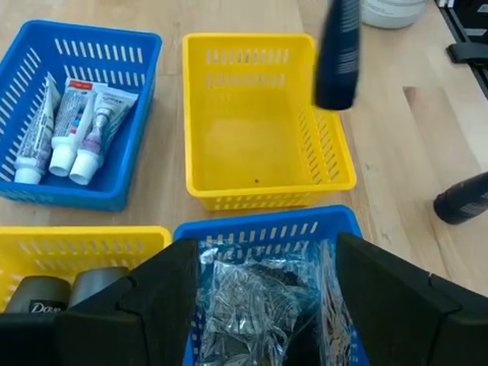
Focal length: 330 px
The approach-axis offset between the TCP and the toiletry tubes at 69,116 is 17.9 cm.
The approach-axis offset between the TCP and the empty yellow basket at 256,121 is 21.5 cm.
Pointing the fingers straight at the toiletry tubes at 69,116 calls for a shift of 14.8 cm left and 1.7 cm up.
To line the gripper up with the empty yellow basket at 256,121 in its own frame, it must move 0.7 cm up.
